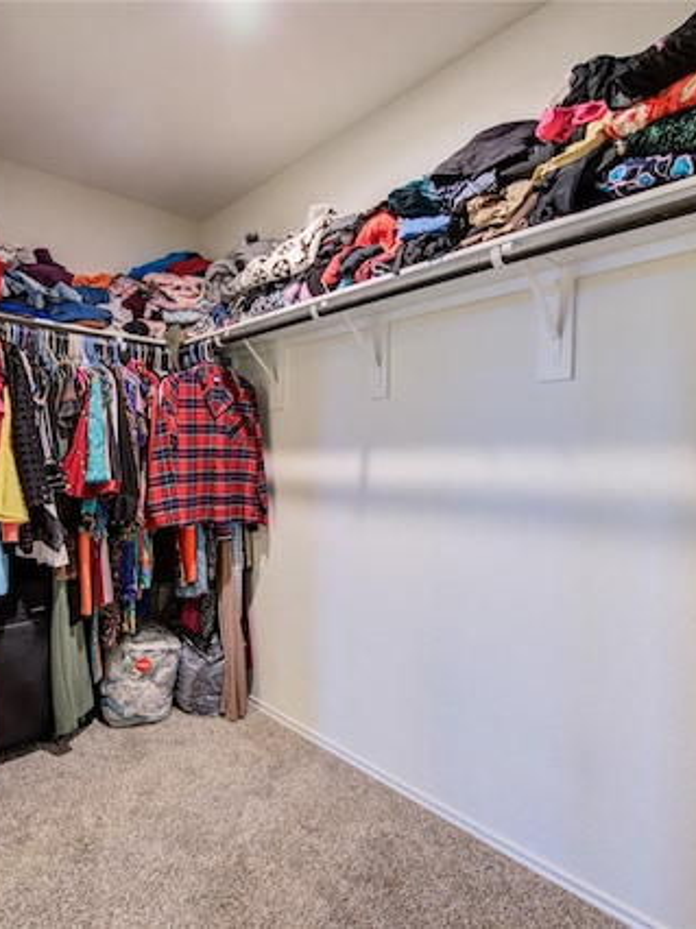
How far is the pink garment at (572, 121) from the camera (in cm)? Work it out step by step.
Edges: (541, 142), (601, 101)
True span: about 18.0 cm
Span in the image = sqrt((601 - 541)^2 + (142 - 101)^2) = 73 px
Focal length: about 560 px
Depth = focal length * true span / span in the image = 560 * 18.0 / 73 = 138.1 cm
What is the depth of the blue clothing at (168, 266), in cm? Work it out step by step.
Edges: (129, 277), (195, 252)
True span: about 35.6 cm
Span in the image = sqrt((195 - 129)^2 + (277 - 252)^2) = 71 px
Depth = focal length * true span / span in the image = 560 * 35.6 / 71 = 280.8 cm
